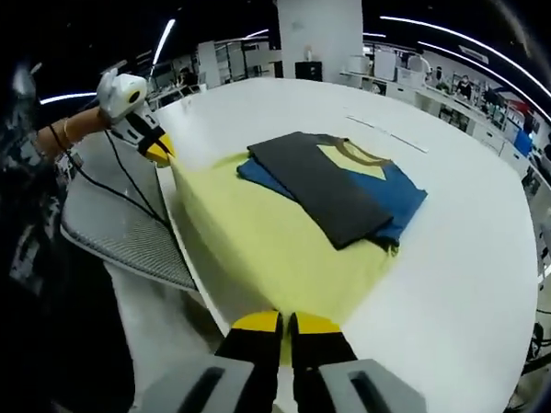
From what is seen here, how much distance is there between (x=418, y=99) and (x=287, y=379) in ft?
8.792

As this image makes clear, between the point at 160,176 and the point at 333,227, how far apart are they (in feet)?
1.305

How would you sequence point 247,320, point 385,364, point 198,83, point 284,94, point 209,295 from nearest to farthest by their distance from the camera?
point 247,320 → point 385,364 → point 209,295 → point 284,94 → point 198,83

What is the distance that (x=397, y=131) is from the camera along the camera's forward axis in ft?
1.578

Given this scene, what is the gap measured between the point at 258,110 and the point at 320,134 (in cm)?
33.6

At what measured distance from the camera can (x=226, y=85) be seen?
153.8cm

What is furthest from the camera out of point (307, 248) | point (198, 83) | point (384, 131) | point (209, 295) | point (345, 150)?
point (198, 83)

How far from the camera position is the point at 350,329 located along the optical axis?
0.151m

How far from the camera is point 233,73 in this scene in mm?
4810

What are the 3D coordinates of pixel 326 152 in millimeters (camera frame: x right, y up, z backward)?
(103, 113, -380)

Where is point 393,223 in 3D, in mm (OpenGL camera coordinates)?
(162, -21, -232)

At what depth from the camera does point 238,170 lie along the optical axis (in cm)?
35.2

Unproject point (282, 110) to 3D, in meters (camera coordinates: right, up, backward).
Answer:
(0.023, 0.343, -0.636)

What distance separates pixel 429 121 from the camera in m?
0.597

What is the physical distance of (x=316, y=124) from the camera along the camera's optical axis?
1.681 ft

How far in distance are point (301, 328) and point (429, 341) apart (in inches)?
6.78

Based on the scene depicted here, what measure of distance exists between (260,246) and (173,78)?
638.6 centimetres

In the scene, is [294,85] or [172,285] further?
[294,85]

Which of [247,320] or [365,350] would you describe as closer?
[247,320]

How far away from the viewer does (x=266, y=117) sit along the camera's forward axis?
0.591 metres

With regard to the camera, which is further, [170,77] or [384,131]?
[170,77]

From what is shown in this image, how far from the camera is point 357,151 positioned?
380 mm

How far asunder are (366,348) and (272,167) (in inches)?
12.00
